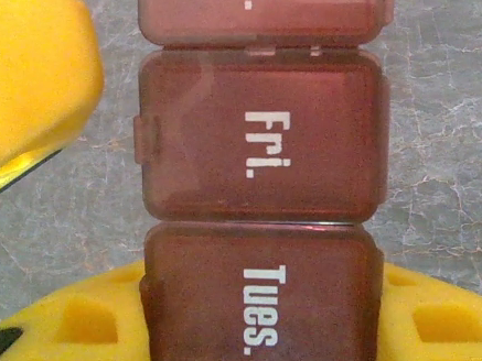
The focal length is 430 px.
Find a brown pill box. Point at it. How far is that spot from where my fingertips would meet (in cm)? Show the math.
Where the fingertips would meet: pixel (272, 281), depth ~ 9.3 cm
Brown pill box: pixel (249, 302), depth ~ 7.1 cm
Forward = object depth - fingertip depth = 7.1 - 9.3 = -2.2 cm
Right of the fingertips ~ -0.4 cm
Down from the fingertips ~ -0.5 cm
Distance = sqrt(forward**2 + right**2 + down**2) = sqrt((-2.2)**2 + (-0.4)**2 + (-0.5)**2) = 2.3 cm
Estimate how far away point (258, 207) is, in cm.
6.9
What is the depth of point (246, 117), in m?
0.068
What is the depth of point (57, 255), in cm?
36.8
